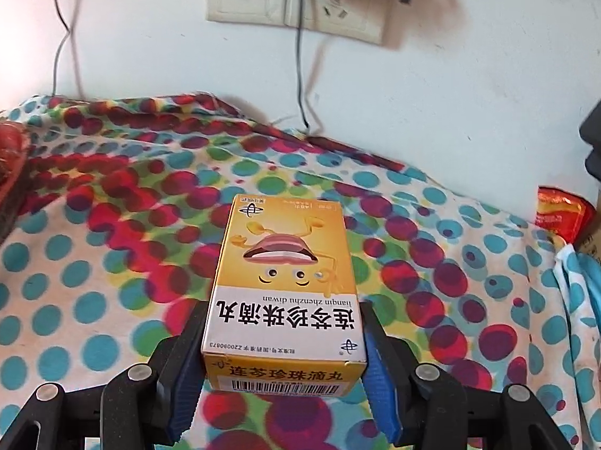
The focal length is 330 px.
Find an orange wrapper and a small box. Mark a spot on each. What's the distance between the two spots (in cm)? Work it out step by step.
Orange wrapper: at (552, 202), depth: about 23.6 cm
Small box: at (284, 324), depth: about 9.9 cm
Offset across the image: about 26.7 cm
Depth offset = 23.6 - 9.9 = 13.7 cm
Distance = sqrt(offset across the image^2 + depth offset^2) = sqrt(26.7^2 + 13.7^2) = 30.0 cm
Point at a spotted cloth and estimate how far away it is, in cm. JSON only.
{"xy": [107, 259], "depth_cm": 20.5}
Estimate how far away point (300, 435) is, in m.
0.14
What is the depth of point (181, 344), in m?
0.09
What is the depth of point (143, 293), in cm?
19.0
